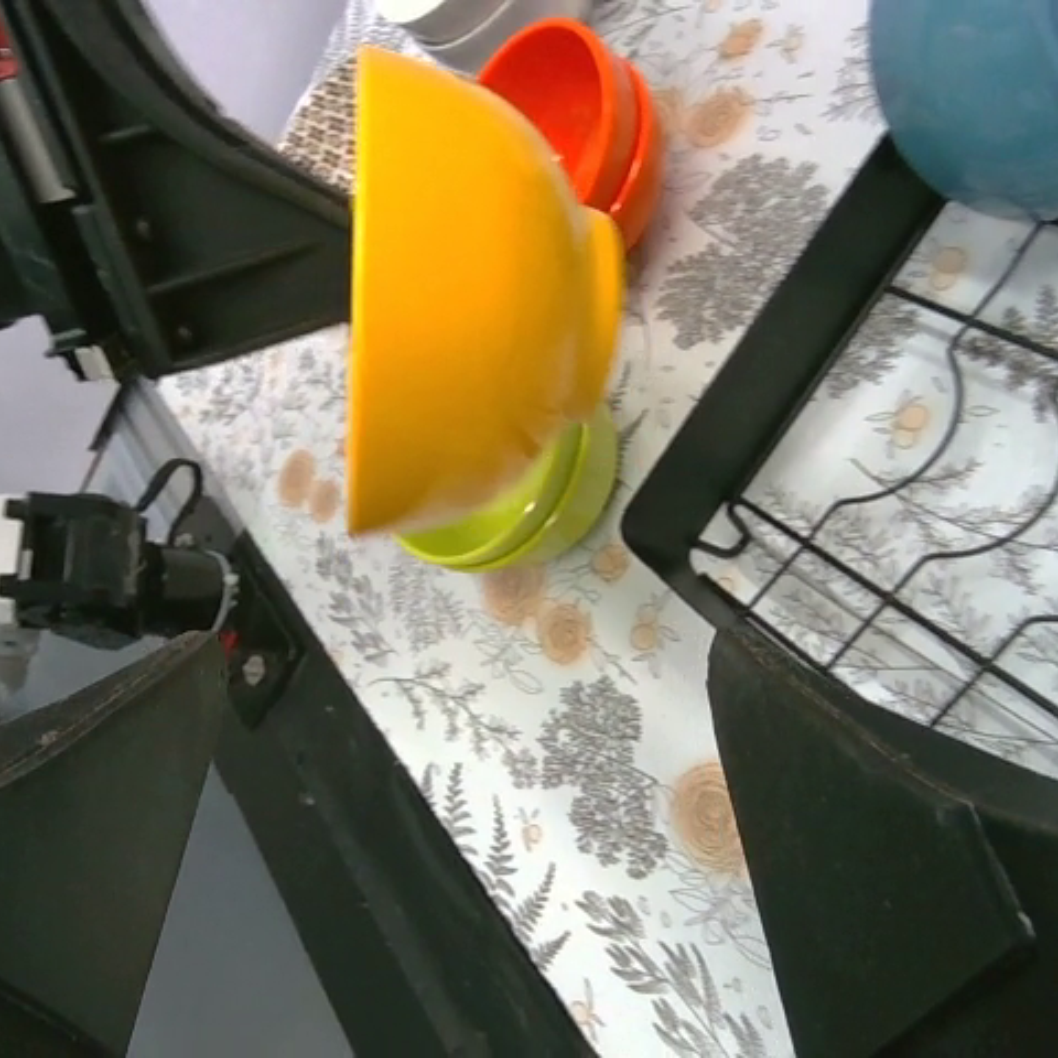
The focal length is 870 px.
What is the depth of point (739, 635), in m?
0.136
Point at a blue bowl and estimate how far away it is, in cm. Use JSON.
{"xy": [1032, 109], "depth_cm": 22.3}
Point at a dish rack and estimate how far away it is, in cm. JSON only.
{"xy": [909, 505], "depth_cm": 30.4}
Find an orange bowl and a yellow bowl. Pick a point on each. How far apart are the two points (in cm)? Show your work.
Orange bowl: at (640, 192), depth ≈ 36.2 cm
Yellow bowl: at (488, 276), depth ≈ 16.1 cm
Difference in the image plane ≈ 11.8 cm
Depth difference = 36.2 - 16.1 = 20.1 cm
Straight-line distance = √(difference in the image plane² + depth difference²) = √(11.8² + 20.1²) = 23.3 cm
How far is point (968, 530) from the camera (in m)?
0.289
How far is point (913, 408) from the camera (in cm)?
31.0
